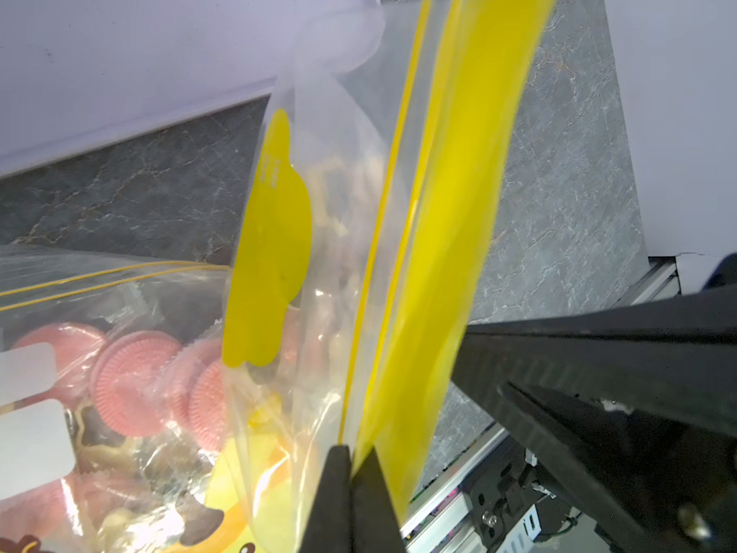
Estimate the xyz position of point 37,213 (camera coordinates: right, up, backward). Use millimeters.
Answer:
(-156, 28, -151)

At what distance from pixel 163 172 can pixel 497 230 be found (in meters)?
0.259

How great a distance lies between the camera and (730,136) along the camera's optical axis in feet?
1.261

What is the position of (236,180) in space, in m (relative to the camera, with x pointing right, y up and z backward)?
(-0.077, 0.053, -0.196)

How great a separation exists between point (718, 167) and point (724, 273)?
1.420ft

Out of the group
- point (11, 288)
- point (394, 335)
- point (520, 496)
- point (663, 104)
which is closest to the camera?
point (394, 335)

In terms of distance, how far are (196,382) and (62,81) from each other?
14.8cm

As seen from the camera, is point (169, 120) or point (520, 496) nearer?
point (169, 120)

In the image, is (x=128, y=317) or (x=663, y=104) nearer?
(x=128, y=317)

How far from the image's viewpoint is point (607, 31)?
0.385 metres

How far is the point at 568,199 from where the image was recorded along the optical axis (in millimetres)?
361

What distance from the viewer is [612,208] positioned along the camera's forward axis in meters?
0.404

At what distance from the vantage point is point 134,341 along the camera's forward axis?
0.165m

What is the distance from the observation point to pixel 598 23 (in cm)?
37.5

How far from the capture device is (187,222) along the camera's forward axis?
18.4 cm

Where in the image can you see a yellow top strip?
(449, 233)

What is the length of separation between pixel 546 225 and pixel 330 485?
0.335 m

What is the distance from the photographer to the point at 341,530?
0.218 feet
